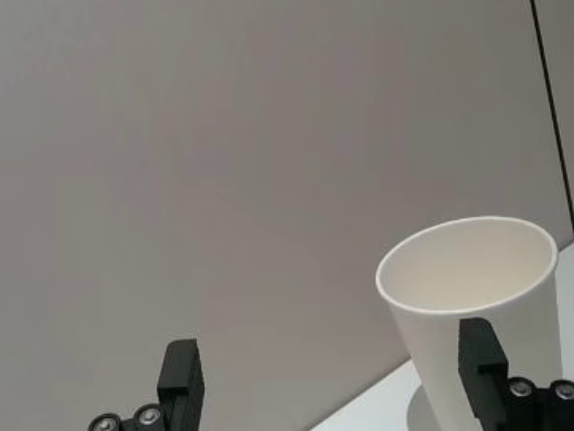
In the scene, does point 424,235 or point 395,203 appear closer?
point 424,235

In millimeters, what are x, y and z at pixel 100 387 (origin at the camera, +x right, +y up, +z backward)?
(-94, -86, -328)

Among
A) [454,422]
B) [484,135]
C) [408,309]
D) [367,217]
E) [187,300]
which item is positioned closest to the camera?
[408,309]

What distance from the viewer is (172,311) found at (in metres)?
0.338

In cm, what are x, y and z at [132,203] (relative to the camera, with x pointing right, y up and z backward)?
(-7.7, 0.6, -31.6)

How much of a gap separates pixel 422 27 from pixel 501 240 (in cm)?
14.4

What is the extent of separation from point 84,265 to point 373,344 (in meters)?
0.191

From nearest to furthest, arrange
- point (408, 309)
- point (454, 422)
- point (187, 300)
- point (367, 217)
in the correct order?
point (408, 309) → point (454, 422) → point (187, 300) → point (367, 217)

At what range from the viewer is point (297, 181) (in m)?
0.358

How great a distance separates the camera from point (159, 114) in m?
0.312

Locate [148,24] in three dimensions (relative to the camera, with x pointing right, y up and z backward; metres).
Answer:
(-0.068, 0.094, -0.300)

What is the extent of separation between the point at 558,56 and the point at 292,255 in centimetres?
25.2

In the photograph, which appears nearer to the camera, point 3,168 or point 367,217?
point 3,168

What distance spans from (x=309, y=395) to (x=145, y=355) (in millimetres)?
111

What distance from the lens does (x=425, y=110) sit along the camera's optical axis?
0.392m

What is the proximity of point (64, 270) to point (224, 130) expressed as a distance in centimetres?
10.5

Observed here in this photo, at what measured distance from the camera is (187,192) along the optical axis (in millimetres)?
328

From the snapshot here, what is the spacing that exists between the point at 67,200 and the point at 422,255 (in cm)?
18.6

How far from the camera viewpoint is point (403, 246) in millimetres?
338

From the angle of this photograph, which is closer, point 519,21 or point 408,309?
point 408,309

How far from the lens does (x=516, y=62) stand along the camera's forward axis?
42.1 cm

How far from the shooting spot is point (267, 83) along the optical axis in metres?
0.336

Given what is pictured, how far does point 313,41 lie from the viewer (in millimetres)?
344
